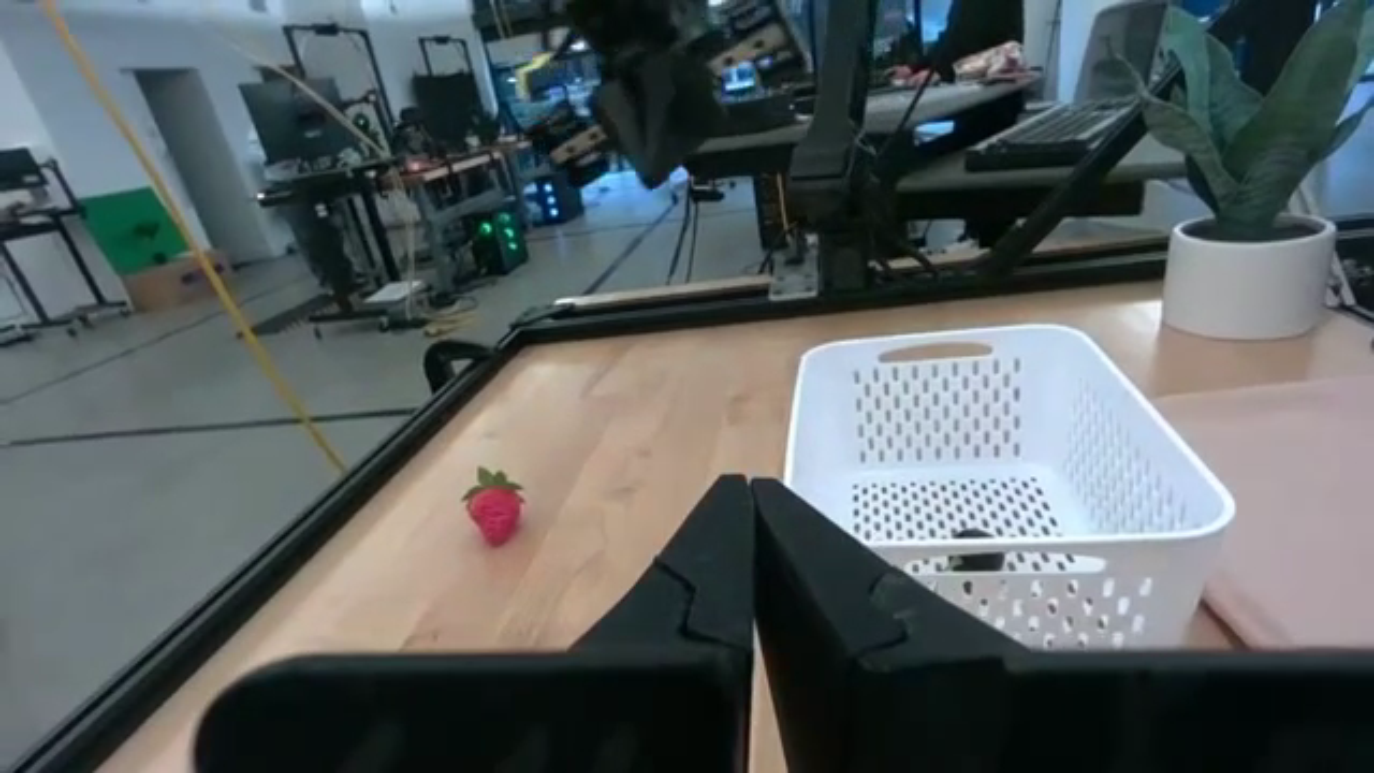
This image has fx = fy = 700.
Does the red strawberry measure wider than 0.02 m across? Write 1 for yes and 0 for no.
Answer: 1
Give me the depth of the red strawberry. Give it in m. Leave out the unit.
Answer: 0.416
